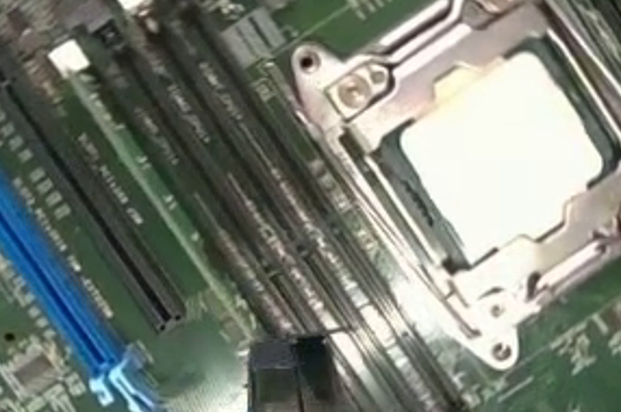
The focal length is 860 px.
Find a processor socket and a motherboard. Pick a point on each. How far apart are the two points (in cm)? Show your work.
Processor socket: at (500, 150), depth ≈ 22.3 cm
Motherboard: at (413, 57), depth ≈ 22.4 cm
Offset in the image plane ≈ 3.3 cm
Depth offset = 22.4 − 22.3 = 0.1 cm
Straight-line distance = √(offset in the image plane² + depth offset²) = √(3.3² + 0.1²) = 3.3 cm
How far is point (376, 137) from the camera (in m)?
0.22
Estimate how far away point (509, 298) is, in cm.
22.8
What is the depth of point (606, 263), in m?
0.23
